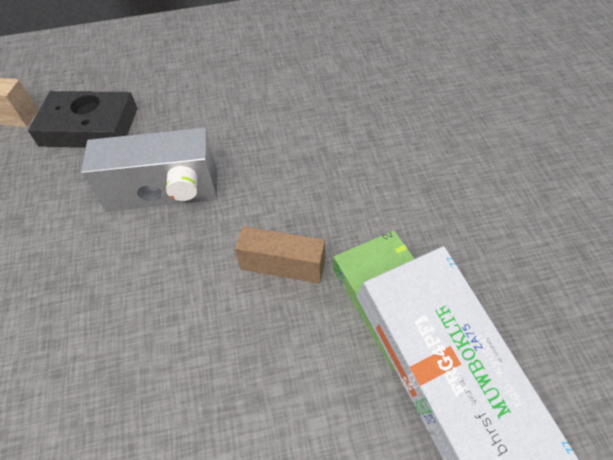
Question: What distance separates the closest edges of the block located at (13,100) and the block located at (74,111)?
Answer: approximately 2 centimeters

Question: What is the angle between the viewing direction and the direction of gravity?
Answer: approximately 35°

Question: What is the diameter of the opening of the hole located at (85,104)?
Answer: approximately 3 centimeters

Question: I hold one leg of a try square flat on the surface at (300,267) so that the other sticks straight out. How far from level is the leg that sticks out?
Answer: approximately 0°

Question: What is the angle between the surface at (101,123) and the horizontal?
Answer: approximately 0°

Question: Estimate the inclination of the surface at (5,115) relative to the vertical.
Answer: approximately 0°

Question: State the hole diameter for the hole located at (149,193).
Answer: approximately 2 centimeters

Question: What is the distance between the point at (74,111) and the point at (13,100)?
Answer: approximately 6 centimeters

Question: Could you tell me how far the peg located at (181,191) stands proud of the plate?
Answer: approximately 2 centimeters

